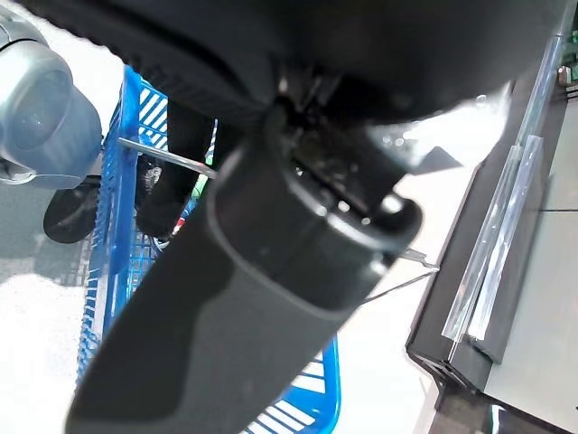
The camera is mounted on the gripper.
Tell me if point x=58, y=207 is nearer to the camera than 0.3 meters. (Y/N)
N
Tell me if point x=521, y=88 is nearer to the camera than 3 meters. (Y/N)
Y
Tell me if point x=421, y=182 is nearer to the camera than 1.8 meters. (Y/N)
Y
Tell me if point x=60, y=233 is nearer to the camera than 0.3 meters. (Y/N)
N
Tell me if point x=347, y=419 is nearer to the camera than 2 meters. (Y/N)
Y
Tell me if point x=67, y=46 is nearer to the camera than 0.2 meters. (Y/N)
N
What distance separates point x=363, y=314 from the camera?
approx. 0.797 meters
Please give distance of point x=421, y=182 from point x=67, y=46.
approx. 0.962 meters
